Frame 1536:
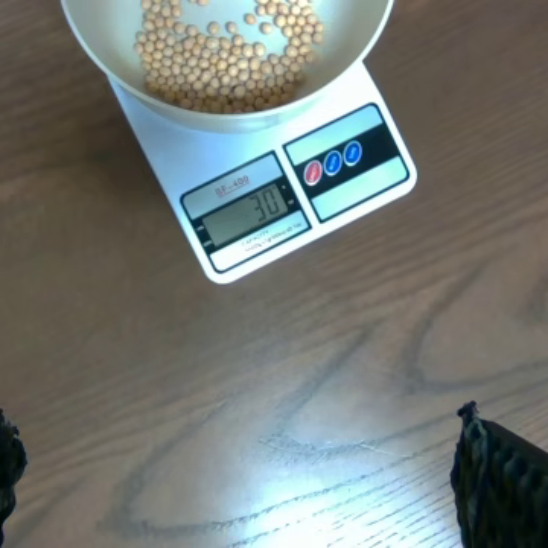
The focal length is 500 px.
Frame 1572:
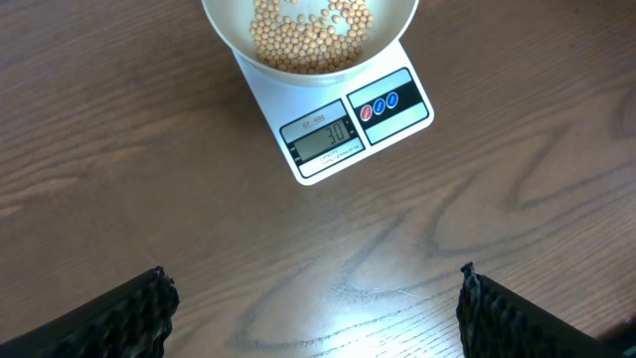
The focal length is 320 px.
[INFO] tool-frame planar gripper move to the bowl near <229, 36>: 0.070 meters left and 0.062 meters up
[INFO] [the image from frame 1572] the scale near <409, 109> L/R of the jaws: right
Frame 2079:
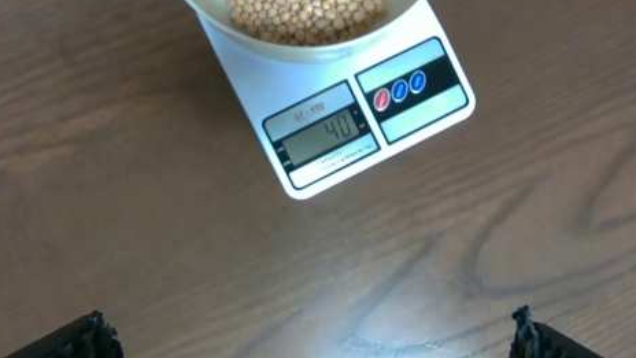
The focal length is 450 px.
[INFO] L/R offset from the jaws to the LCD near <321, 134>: 0.002 meters right
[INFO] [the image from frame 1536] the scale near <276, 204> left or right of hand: right
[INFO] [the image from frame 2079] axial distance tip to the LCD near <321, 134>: 0.227 meters
